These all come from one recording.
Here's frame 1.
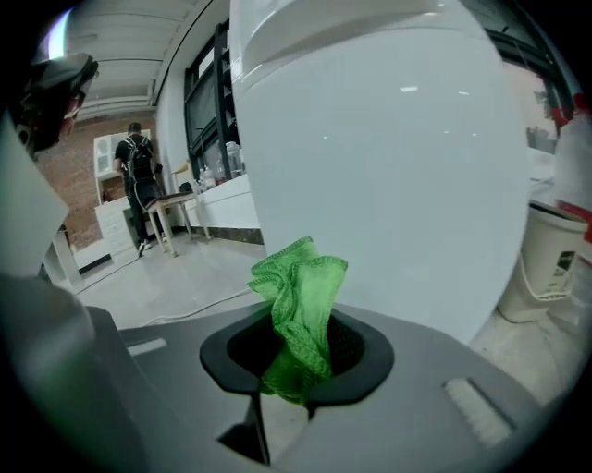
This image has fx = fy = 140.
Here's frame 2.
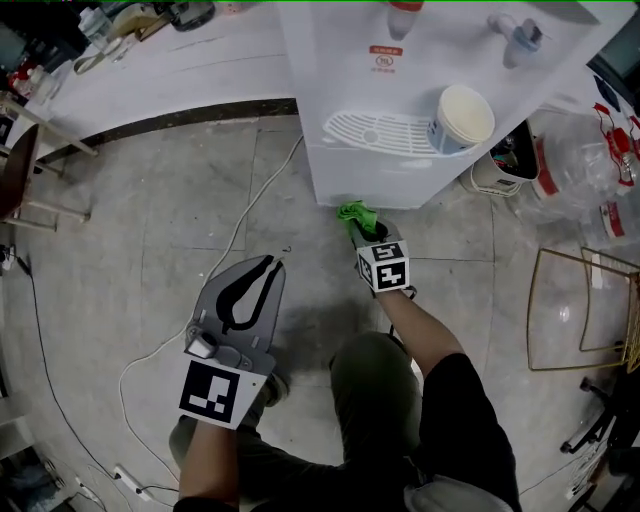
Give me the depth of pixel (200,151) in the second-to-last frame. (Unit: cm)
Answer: Approx. 140.1 centimeters
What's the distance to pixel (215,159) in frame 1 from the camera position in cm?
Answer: Approx. 131.9 centimeters
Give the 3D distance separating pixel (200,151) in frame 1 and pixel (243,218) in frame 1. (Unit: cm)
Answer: Approx. 148.2 centimeters
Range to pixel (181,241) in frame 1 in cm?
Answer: Approx. 117.7 centimeters
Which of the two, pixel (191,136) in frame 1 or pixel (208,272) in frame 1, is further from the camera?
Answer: Pixel (191,136) in frame 1
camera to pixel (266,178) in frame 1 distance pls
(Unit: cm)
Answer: Approx. 15.4 centimeters
